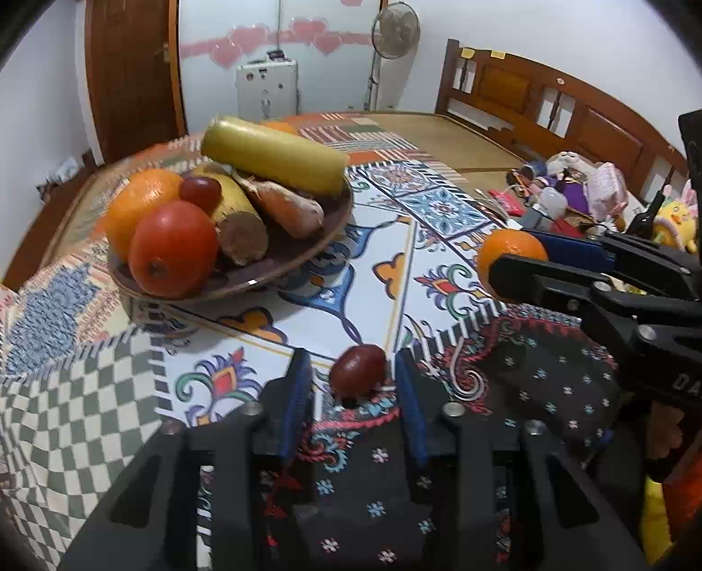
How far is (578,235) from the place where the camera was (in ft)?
1.810

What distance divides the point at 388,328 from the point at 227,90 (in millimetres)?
2081

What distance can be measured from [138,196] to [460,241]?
22.8 centimetres

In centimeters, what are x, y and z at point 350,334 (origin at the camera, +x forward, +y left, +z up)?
(14.2, 0.0, -2.5)

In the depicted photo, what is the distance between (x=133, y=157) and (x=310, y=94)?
4.573ft

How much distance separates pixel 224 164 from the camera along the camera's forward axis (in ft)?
0.567

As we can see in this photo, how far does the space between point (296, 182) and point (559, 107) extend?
1344mm

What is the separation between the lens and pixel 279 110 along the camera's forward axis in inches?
55.34

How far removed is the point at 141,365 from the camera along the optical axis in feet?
0.387

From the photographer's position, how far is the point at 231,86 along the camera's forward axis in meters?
1.431

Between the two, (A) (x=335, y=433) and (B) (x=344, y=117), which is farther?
(B) (x=344, y=117)

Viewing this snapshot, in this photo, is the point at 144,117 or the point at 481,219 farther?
the point at 144,117

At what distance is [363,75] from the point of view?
5.680ft

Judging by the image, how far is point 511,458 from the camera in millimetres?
61

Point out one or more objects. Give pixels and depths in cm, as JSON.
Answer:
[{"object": "brown bowl", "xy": [325, 233], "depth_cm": 16.1}, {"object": "dark red grape", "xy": [357, 370], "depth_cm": 11.1}]

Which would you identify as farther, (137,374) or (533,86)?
(533,86)

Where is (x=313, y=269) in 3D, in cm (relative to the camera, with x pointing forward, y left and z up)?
(17.4, 2.4, 1.0)

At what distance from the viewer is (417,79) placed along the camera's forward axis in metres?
1.475
